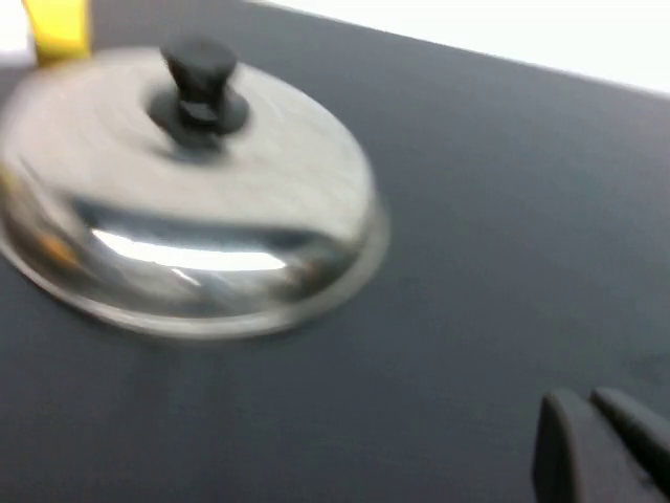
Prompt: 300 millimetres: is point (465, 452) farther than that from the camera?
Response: no

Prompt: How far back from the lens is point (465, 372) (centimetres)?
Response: Depth: 27.2 centimetres.

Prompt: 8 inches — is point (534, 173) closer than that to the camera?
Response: no

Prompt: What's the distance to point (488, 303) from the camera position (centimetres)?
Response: That's 30.7 centimetres.

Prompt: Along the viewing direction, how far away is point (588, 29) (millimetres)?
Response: Somewhere near 547 millimetres.

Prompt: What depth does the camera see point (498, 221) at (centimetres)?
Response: 35.8 centimetres or so.

